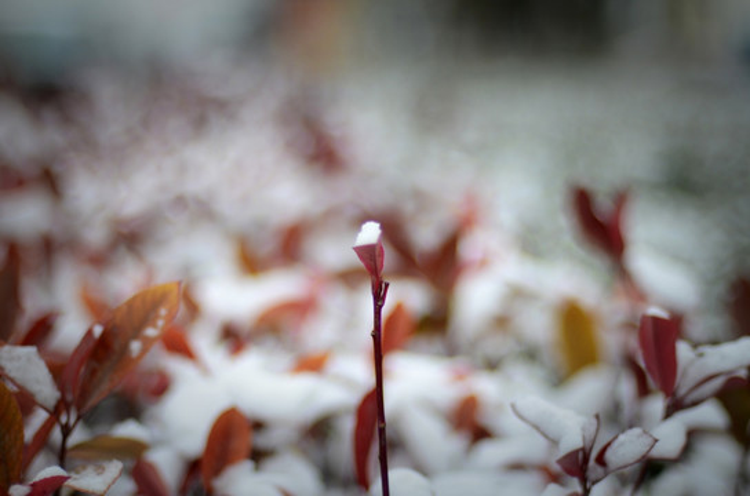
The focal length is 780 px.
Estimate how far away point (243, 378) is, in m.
0.339
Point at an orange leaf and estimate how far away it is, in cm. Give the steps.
Pixel: (127, 341)
Edges: (77, 404), (171, 283)
Span in the image = sqrt((171 - 77)^2 + (404 - 283)^2) = 153 px
Physical span: about 5.6 cm
Distance from the camera = focal length * physical span / span in the image = 780 * 5.6 / 153 = 28.5 cm
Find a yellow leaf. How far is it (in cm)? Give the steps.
Pixel: (108, 448)
Edges: (68, 451), (148, 447)
Span in the image = sqrt((148 - 68)^2 + (451 - 447)^2) = 80 px
Physical span: about 3.0 cm
Distance from the camera = focal length * physical span / span in the image = 780 * 3.0 / 80 = 29.2 cm
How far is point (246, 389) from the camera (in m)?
0.332
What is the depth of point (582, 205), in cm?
35.9
